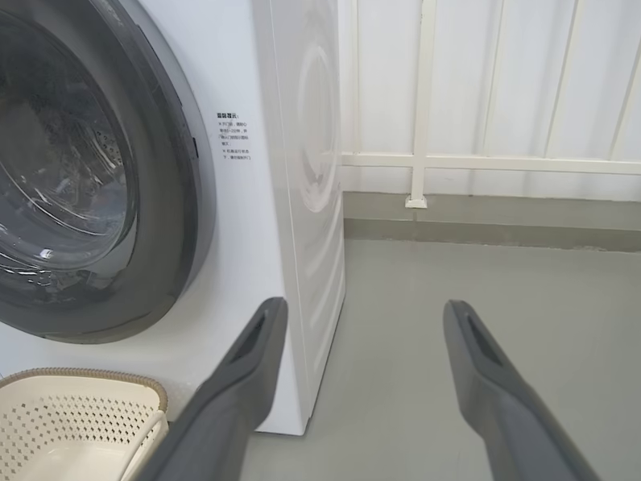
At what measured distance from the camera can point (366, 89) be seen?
119.5 cm

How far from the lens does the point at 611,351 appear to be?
74.3 cm

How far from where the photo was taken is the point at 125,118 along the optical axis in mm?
393

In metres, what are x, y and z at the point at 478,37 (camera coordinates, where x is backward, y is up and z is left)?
(-1.083, 0.573, -0.446)

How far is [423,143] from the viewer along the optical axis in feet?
3.90

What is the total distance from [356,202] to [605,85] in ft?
2.67

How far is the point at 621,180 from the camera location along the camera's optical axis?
123.3 cm

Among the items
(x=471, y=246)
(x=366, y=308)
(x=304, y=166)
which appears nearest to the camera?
(x=304, y=166)

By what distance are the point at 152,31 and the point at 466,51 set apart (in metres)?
0.99

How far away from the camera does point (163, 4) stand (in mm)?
368

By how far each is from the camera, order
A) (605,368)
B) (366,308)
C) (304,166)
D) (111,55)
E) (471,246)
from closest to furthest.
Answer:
(111,55)
(304,166)
(605,368)
(366,308)
(471,246)

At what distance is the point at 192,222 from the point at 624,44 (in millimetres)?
1254

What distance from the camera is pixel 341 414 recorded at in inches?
26.13

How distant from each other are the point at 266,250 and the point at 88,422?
16.92 inches

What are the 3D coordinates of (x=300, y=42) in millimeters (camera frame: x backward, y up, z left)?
(-488, 242, 23)

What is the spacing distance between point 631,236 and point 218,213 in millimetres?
1209

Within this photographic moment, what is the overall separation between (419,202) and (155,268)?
999 mm

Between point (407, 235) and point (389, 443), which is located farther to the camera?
point (407, 235)

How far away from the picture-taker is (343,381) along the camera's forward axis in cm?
73.3

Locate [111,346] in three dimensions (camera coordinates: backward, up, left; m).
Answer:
(-0.588, -0.152, 0.297)

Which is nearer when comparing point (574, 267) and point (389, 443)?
point (389, 443)

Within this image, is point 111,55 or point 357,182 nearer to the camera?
point 111,55

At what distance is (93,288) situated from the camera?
1.657 feet
